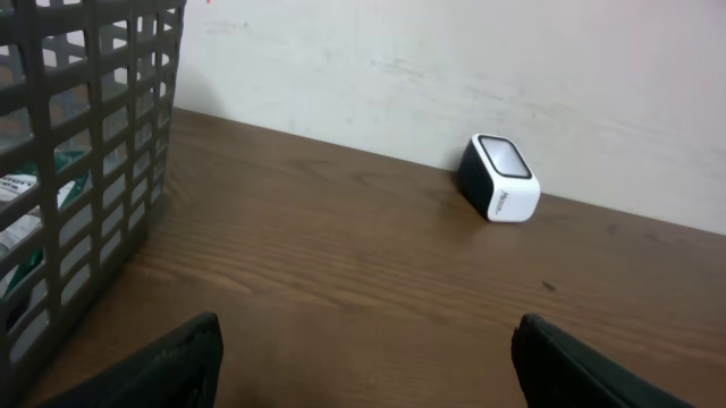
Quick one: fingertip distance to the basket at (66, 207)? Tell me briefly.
Roughly 17 centimeters.
